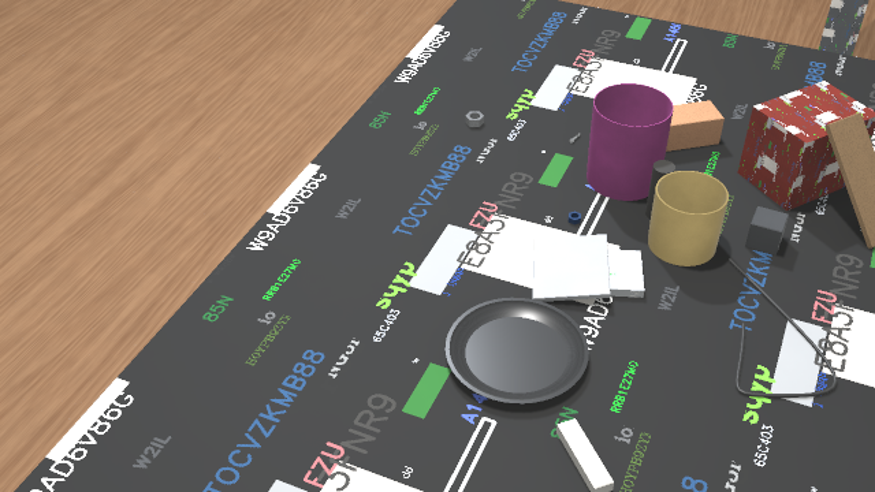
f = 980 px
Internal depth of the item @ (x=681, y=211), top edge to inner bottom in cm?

6.3

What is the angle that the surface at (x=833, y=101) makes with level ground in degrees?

0

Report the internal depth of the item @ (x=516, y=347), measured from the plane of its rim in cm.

0.8

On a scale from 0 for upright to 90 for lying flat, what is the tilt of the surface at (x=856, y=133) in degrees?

44

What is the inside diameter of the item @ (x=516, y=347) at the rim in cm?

12.3

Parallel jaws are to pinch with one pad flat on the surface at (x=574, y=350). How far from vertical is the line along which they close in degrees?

25

